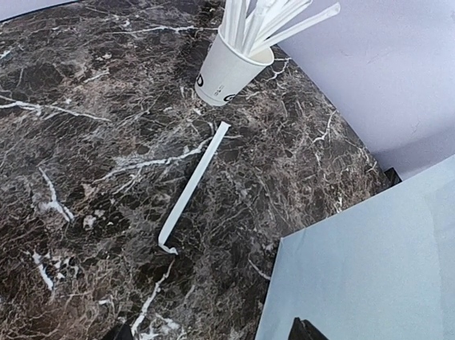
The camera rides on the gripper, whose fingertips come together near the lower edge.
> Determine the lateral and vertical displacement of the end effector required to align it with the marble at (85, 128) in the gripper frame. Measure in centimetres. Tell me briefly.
Move 14.8 cm to the left and 3.6 cm up.
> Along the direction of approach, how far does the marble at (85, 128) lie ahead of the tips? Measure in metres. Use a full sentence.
Depth-wise, along the approach, the marble at (85, 128) lies in front of the fingers by 0.244 m.
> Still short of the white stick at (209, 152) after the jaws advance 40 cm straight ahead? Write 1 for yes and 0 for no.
0
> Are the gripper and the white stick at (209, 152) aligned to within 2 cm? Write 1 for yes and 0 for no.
1
